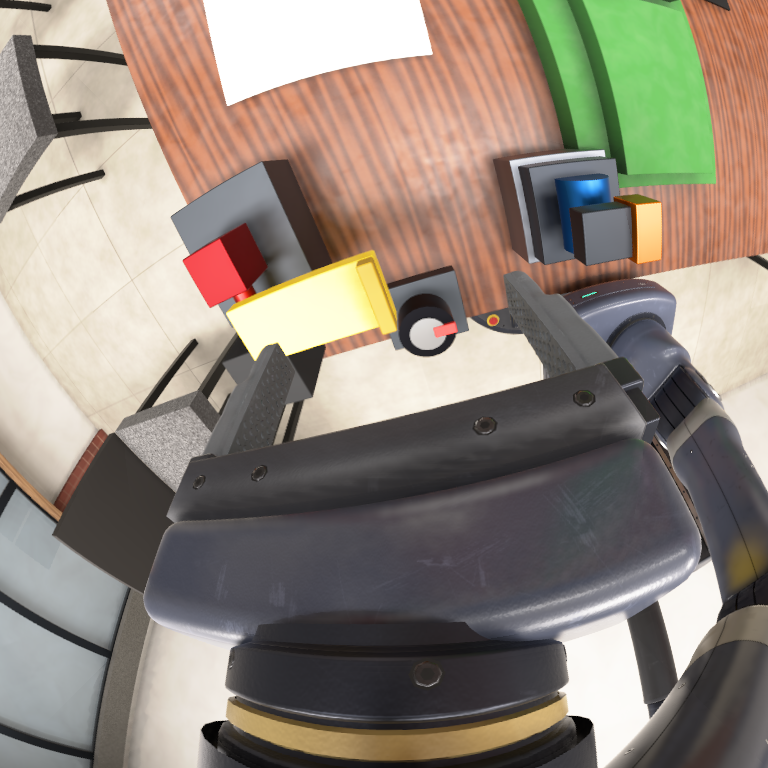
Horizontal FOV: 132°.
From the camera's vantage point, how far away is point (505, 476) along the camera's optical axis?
52 millimetres

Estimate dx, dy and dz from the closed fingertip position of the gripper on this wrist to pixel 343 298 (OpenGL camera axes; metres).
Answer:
(-0.041, 0.051, -0.146)

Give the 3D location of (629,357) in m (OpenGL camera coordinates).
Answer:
(0.406, 0.044, -0.448)

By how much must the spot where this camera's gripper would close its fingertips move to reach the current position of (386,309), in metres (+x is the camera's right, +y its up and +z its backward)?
(-0.001, 0.038, -0.134)

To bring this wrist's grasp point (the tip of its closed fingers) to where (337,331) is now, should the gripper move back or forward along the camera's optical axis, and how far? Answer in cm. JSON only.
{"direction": "forward", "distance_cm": 16.8}

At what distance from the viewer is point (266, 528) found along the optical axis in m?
0.058

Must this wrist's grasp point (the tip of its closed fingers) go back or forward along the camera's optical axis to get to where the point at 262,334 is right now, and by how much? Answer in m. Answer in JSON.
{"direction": "forward", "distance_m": 0.170}

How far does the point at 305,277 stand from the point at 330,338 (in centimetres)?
6.6

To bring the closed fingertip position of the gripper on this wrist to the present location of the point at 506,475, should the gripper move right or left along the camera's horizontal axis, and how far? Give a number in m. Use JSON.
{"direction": "right", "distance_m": 0.018}

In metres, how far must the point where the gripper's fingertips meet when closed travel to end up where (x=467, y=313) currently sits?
0.475

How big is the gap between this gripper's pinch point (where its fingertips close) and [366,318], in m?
0.164

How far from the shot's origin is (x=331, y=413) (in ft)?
5.994

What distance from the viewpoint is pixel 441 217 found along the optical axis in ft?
1.588

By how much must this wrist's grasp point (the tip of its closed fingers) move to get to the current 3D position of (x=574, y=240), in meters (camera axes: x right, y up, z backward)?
(0.204, 0.129, -0.147)

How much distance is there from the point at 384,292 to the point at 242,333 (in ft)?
0.508

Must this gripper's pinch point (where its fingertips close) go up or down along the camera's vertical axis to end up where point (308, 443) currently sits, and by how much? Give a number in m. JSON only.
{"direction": "down", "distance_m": 0.041}

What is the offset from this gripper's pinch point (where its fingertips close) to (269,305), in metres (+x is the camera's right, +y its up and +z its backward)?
(-0.114, 0.048, -0.150)

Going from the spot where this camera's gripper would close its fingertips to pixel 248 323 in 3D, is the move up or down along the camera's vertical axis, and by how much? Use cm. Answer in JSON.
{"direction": "up", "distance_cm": 3.4}

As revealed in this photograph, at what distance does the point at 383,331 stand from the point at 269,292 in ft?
0.382

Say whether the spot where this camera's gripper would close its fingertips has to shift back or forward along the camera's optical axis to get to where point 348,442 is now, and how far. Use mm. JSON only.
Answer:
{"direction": "back", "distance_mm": 84}
